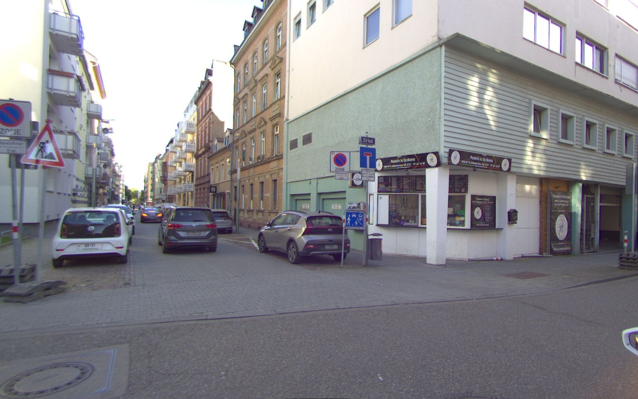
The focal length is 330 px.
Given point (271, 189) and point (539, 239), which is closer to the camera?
point (539, 239)

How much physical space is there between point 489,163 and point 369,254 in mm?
5080

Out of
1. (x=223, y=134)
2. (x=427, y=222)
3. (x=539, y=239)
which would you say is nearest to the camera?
(x=427, y=222)

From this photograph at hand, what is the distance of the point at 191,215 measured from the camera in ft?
35.6

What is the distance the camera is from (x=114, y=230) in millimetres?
8618

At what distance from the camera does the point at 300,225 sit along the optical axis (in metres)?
9.06

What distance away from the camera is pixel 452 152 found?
962cm

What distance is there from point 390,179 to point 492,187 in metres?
3.63

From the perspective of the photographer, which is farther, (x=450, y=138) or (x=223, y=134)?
(x=223, y=134)

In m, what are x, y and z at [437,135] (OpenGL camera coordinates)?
(3.41, 1.88, -9.64)

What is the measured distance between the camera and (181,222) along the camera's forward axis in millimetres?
10619

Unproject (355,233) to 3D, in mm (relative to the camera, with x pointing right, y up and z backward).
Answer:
(1366, -1226, -13016)

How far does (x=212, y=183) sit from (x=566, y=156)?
104 feet

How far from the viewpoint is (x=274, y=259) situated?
10.0m

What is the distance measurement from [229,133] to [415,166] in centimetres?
2458

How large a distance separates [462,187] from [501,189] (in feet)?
5.45

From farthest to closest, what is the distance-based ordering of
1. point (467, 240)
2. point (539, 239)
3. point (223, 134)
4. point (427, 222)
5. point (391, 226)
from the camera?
1. point (223, 134)
2. point (539, 239)
3. point (391, 226)
4. point (467, 240)
5. point (427, 222)

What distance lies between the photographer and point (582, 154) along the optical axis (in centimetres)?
1366

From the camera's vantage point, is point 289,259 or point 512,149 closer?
point 289,259

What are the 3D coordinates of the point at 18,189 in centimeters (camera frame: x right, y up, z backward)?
(-1315, 51, -1420)

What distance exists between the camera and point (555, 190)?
13.4 meters

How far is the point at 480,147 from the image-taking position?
10409 millimetres

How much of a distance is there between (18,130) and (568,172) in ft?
55.1
